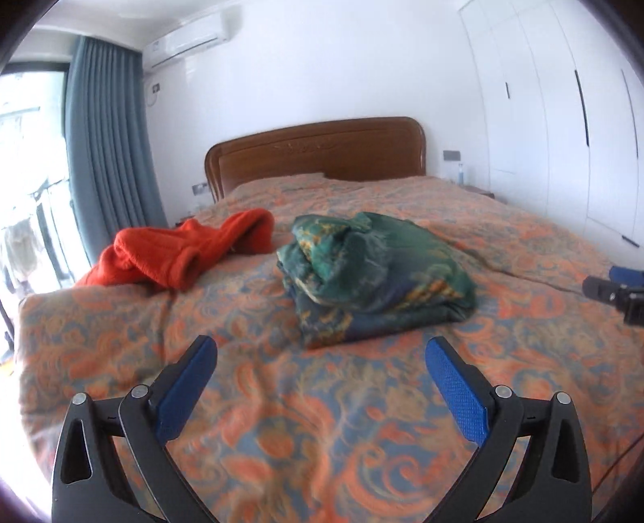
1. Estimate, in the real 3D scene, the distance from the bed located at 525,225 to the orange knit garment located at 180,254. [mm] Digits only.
930
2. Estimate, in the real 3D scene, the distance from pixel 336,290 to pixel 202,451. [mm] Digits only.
243
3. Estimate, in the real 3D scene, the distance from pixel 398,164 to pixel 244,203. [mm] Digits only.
1180
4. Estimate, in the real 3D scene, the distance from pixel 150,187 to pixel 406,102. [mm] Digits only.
2396
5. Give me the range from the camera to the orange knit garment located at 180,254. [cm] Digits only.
50.4
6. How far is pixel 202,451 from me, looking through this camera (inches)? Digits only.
6.6
